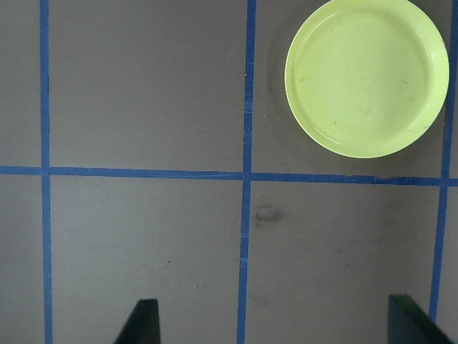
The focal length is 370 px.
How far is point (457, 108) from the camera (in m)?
0.439
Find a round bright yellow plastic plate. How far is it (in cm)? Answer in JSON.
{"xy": [365, 75], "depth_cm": 43.4}
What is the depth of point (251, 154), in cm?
44.8
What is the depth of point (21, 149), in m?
0.451
